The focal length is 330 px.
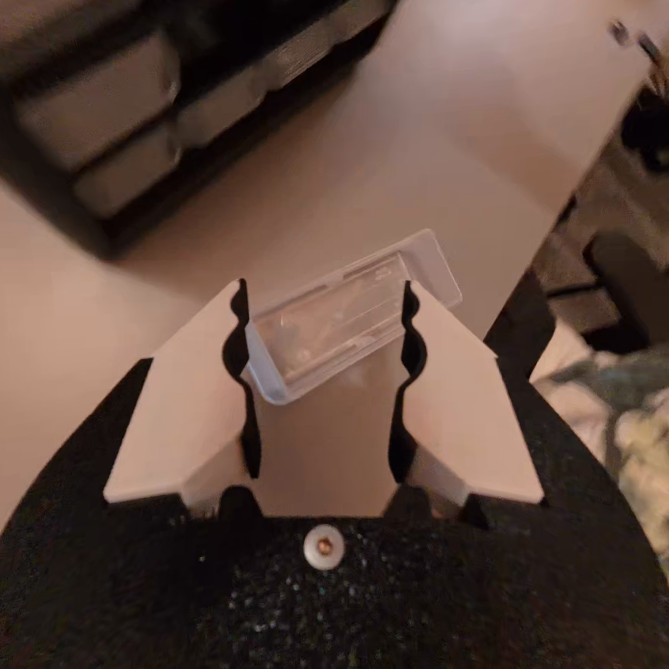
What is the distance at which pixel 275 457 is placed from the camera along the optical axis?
0.221 metres

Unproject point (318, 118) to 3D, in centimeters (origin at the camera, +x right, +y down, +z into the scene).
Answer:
(-1.3, -16.6, 24.7)

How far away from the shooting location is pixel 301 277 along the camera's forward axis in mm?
235

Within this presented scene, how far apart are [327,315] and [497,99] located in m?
0.279

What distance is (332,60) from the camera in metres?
0.229

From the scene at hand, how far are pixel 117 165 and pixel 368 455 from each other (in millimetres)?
225

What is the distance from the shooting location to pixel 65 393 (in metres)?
0.183

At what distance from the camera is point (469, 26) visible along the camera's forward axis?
30.9cm

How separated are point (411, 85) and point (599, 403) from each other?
1.070 feet

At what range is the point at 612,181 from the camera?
1.598 m

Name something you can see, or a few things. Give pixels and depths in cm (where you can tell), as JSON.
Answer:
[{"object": "pale table", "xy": [468, 99], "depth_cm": 30.2}, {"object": "small clear plastic drawer", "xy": [349, 317]}]

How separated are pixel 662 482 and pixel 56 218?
39.2 cm

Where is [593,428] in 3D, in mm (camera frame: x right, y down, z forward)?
(217, 78, 293)

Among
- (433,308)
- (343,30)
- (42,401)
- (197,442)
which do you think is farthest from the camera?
(343,30)

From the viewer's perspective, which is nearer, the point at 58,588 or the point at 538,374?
the point at 58,588

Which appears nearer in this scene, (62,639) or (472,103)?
(62,639)

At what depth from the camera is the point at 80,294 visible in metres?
0.187

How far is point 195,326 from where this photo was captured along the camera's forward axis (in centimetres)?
10.3
